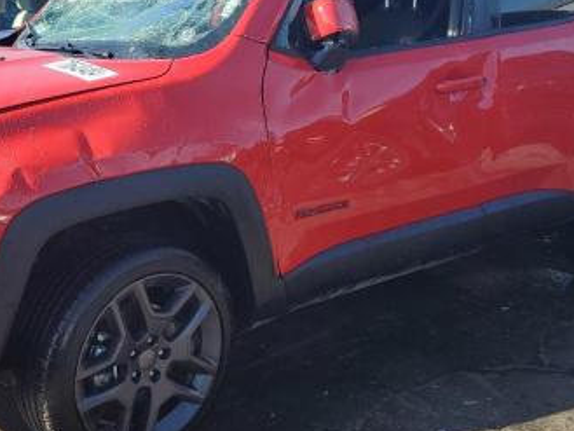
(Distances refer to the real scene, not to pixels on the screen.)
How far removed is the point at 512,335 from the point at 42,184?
239 cm

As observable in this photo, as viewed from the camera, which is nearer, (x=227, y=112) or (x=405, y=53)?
(x=227, y=112)

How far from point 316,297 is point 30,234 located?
3.95ft

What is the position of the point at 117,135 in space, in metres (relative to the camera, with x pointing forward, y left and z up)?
(2.55, 0.51, 0.24)

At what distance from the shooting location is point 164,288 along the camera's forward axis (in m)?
2.83

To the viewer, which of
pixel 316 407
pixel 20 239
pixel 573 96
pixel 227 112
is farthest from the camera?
pixel 573 96

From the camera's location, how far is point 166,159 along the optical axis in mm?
2638

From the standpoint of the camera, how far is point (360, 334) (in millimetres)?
3951

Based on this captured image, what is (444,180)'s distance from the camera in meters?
3.50

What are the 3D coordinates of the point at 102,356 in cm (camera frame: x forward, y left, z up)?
(269, 59, -45)

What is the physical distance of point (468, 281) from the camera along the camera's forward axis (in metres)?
4.63

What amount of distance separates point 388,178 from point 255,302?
716 millimetres

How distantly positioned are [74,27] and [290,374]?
171 cm

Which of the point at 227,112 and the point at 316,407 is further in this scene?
the point at 316,407

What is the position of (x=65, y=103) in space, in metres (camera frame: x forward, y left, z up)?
(2.51, 0.67, 0.34)

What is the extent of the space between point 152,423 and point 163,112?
104 cm

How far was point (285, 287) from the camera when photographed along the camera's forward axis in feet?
10.00

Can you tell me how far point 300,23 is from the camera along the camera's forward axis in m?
3.04

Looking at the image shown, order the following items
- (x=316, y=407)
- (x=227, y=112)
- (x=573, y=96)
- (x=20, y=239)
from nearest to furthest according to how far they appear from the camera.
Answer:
(x=20, y=239) → (x=227, y=112) → (x=316, y=407) → (x=573, y=96)

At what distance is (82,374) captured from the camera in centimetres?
262

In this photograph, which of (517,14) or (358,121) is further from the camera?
(517,14)

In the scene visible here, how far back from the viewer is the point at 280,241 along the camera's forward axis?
2.98 m

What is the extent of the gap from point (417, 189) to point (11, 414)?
70.8 inches
